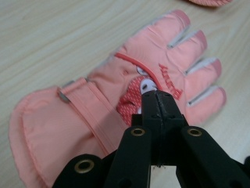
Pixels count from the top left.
Q: How far from the camera would you say point (62, 71) is in m? Number only.
A: 0.189
Q: What's the depth to point (88, 146) in m? Number only.
A: 0.115
Q: How much greater is the camera distance to point (103, 107) than to point (158, 138) in m? Number only.
A: 0.042
Q: Which is farther out, the pink glove at pixel (131, 82) or point (1, 106)?
A: point (1, 106)
Q: Along the viewing direction, how far away is point (121, 161) in m? Number only.
A: 0.056
Q: How far off is point (215, 93) from whoever took this picture in m? Number only.
A: 0.158
